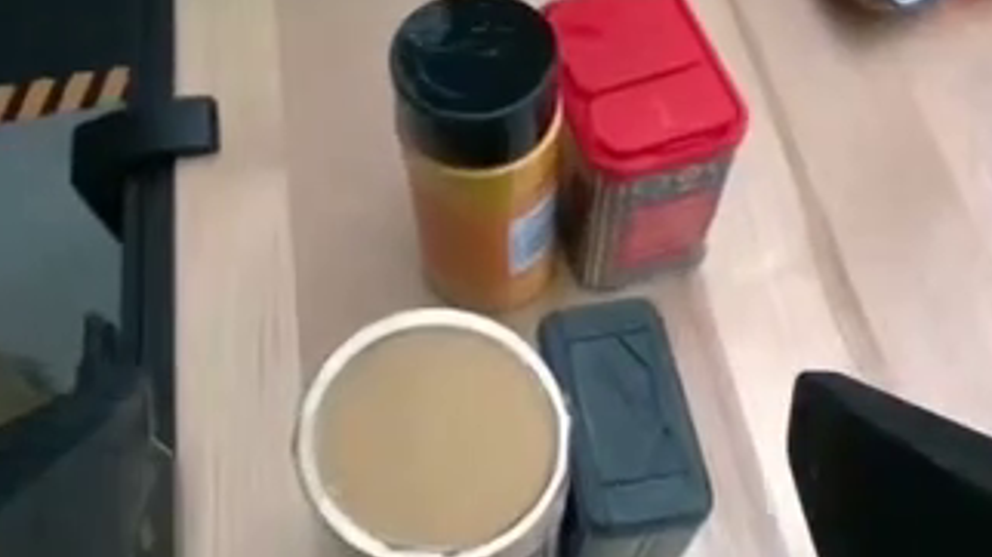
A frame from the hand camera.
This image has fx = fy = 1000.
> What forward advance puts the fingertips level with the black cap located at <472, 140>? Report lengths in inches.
Approximately 6.1 in
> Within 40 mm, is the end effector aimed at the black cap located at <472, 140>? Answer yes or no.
Yes
